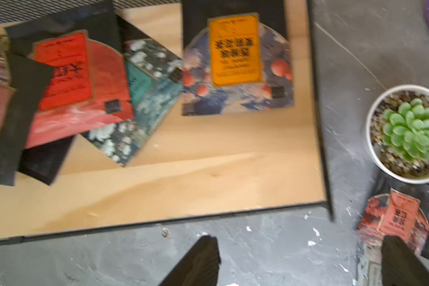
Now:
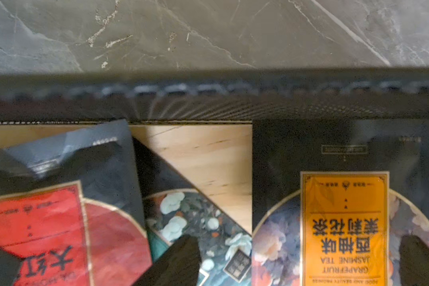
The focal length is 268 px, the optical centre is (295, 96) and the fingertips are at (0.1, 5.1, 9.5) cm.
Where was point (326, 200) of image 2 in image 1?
[222, 30]
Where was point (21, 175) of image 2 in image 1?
[54, 31]
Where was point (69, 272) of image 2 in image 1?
[79, 74]
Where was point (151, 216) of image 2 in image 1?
[126, 51]
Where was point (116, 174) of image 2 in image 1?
[106, 27]
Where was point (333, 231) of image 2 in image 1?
[227, 46]
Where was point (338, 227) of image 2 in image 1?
[229, 43]
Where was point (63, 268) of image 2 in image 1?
[76, 72]
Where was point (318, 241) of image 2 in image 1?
[219, 52]
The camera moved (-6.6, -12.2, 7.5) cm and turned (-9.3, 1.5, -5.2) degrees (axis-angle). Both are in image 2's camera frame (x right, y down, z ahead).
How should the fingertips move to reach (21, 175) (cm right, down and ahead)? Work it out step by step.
In image 1: (54, 31)
Lens distortion: small
Without the rotation = (54, 31) rotated by (9.3, -1.5, 5.2) degrees = (35, -44)
Shift in y = -44 − 175 = -219 px
Pixels from centre = -44 − 96 = -140 px
Depth = (focal length × move down − pixels from centre × move ahead) / shift = (268 × (-12.2) − (-140) × 7.5) / (-219) = (-3269.6 − (-1050)) / (-219) = -2219.6 / (-219) = 10.1 cm
Right of the camera ≈ -10.4 cm
Down from the camera ≈ 2.8 cm
From the fingertips = (right, down, depth) − fingertips = (-10.4, 2.8, 10.1) − (0.1, 5.1, 9.5) = (-10.5, -2.3, 0.6) cm
Between the fingers? no
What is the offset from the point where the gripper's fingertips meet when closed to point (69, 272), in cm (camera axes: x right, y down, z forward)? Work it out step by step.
In image 1: (79, 74)
Lens distortion: small
Without the rotation = (79, 74) rotated by (9.3, -1.5, 5.2) degrees = (65, 7)
Shift in y = 7 − 272 = -265 px
Pixels from centre = 7 − 96 = -89 px
Depth = (focal length × move down − pixels from centre × move ahead) / shift = (268 × (-12.2) − (-89) × 7.5) / (-265) = (-3269.6 − (-667.5)) / (-265) = -2602.1 / (-265) = 9.8 cm
Right of the camera ≈ -8.3 cm
Down from the camera ≈ 6.0 cm
From the fingertips = (right, down, depth) − fingertips = (-8.3, 6.0, 9.8) − (0.1, 5.1, 9.5) = (-8.4, 0.9, 0.3) cm
Between the fingers? no
